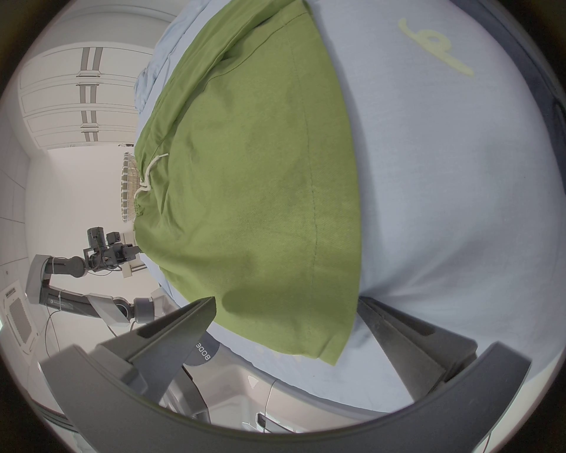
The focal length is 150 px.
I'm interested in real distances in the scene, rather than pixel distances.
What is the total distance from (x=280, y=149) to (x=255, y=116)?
30 mm

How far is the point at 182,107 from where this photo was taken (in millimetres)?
133

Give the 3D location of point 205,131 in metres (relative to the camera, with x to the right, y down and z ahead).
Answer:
(-0.068, -0.084, 0.112)

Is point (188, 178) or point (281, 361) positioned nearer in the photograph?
point (281, 361)

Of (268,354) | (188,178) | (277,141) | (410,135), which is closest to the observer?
(410,135)

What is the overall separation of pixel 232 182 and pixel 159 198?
0.154 metres

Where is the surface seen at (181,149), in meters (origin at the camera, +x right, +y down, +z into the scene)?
(-0.115, -0.087, 0.142)

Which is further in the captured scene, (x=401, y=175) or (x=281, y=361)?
(x=281, y=361)

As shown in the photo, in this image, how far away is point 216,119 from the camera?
0.327ft

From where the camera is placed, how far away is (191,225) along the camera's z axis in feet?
0.468

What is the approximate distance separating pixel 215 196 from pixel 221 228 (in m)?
0.025

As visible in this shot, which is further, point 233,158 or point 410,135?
point 233,158

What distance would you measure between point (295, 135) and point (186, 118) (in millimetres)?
150

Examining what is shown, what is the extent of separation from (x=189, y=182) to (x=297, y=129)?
4.90 inches

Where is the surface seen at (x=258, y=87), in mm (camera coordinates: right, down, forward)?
(-15, -84, 72)

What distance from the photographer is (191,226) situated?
0.143 metres

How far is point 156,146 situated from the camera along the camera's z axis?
0.176 m

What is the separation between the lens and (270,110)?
0.073 meters

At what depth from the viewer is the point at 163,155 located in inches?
6.93

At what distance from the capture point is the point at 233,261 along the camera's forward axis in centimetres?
11.0

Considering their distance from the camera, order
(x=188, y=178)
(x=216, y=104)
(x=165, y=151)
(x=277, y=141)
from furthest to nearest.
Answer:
(x=165, y=151) → (x=188, y=178) → (x=216, y=104) → (x=277, y=141)

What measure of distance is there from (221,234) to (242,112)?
89mm

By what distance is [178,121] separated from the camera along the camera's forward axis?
15.1 cm
